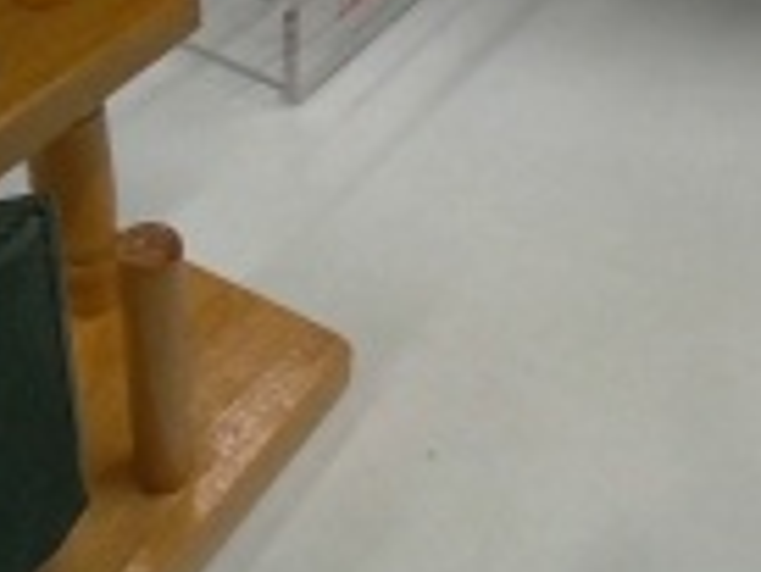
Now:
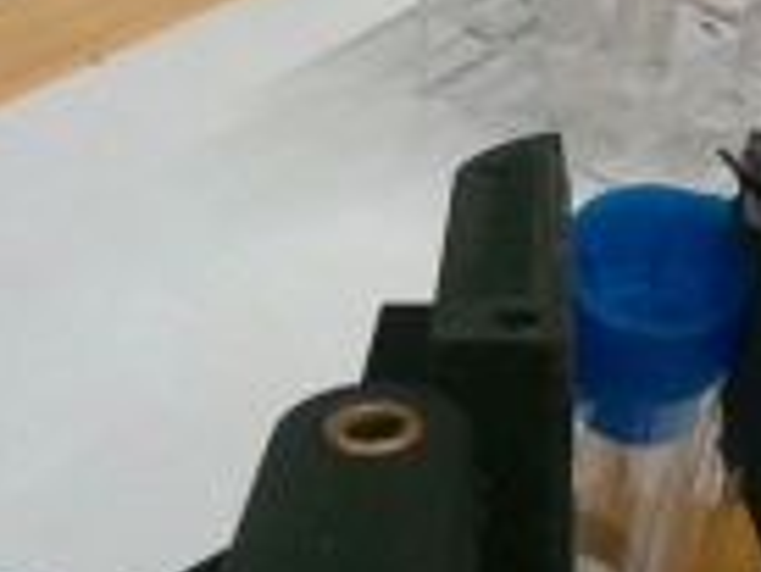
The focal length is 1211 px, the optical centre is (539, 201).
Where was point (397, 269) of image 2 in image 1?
out of view
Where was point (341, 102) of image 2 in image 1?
out of view
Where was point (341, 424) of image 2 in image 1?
on the gripper
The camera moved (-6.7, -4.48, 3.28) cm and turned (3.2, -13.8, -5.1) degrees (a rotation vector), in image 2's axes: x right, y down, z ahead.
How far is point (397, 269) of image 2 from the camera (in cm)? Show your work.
In image 1: out of view, so can't triangulate
Depth by eye ~ 30.3 cm
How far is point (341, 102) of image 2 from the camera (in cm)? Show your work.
In image 1: out of view, so can't triangulate
Depth by eye ~ 35.6 cm
